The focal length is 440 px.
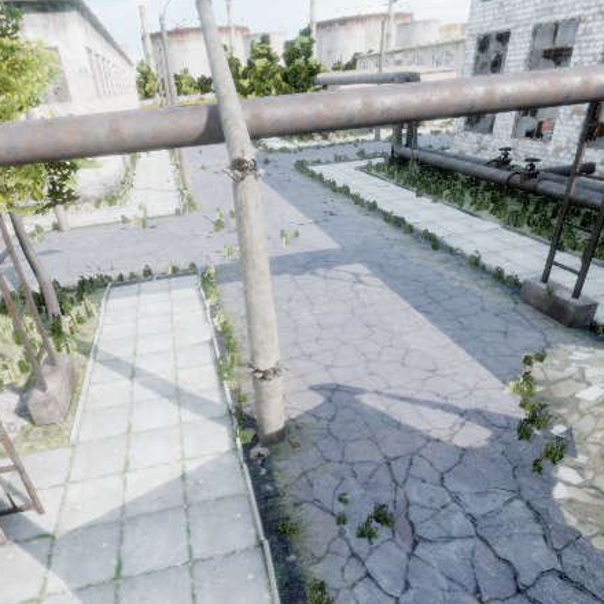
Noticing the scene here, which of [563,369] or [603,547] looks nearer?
[603,547]

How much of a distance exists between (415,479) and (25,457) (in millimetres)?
6957

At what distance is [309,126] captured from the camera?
25.1 ft

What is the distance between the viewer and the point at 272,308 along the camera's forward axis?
6.98m

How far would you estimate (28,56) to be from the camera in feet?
33.2

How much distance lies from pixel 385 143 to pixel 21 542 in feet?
135

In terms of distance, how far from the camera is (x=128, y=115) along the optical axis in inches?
269

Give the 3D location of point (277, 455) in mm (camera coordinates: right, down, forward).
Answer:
(-437, 2713, 7505)

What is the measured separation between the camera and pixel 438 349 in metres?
10.5

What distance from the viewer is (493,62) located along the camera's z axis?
30.5 m

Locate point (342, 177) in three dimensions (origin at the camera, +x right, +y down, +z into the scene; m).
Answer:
(2.38, -7.67, 29.06)

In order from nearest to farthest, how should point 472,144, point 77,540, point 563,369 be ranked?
point 77,540, point 563,369, point 472,144

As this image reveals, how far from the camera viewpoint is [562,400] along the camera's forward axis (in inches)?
340

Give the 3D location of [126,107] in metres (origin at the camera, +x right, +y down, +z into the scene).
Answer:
(-19.68, -21.42, 49.61)

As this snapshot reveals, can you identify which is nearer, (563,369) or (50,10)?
(563,369)

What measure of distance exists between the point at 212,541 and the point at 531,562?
4.27m

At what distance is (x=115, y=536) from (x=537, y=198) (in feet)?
74.0

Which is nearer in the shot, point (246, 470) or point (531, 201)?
point (246, 470)

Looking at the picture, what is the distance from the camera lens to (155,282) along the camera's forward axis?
585 inches

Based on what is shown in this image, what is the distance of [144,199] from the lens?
26630 mm

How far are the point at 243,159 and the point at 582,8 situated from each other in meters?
23.1

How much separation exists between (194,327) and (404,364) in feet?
18.1

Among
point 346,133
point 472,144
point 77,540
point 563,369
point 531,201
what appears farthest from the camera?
point 346,133
